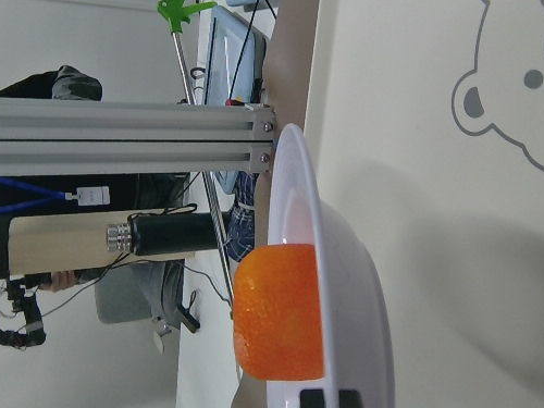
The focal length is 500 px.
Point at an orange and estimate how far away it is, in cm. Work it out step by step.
Position in the image: (279, 347)
Edges: (273, 245), (280, 379)
Span in the image = √((280 - 273)² + (379 - 245)²) = 134 px
Actual span ≈ 5.2 cm
Depth = focal length × actual span / span in the image = 500 × 5.2 / 134 = 19.4 cm
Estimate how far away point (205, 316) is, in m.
1.150
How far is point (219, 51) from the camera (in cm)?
96.8
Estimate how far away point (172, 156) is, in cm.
47.5
